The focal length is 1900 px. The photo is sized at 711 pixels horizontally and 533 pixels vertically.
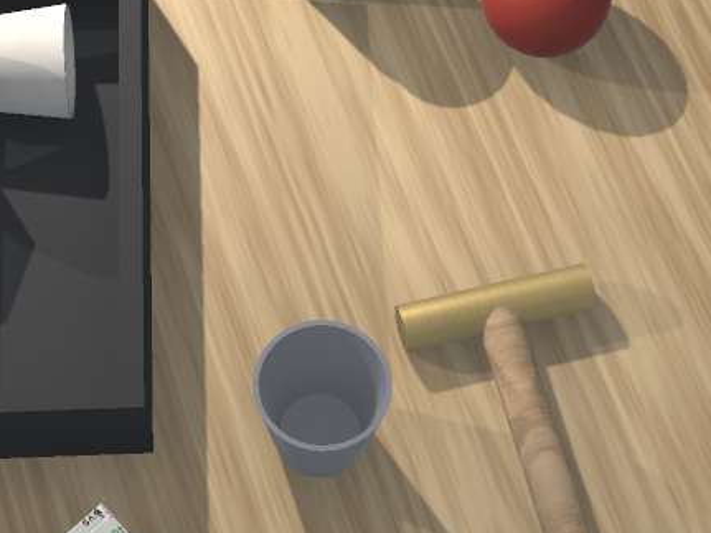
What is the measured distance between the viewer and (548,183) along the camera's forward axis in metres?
1.124

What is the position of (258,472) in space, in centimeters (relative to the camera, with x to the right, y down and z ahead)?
(-5.4, 11.4, 104.6)

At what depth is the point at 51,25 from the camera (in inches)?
42.44

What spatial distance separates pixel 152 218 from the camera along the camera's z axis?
110.7cm

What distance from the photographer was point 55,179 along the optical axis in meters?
1.112

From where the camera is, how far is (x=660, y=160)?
3.718 feet

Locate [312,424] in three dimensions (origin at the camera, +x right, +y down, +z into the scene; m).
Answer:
(-0.024, 0.088, 1.054)

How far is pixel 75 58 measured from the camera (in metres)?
1.145

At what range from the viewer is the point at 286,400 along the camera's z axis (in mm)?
1049

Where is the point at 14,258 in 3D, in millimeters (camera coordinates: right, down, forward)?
(-197, -5, 1090)

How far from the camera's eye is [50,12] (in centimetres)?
108.7

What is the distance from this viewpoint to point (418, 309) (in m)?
1.061
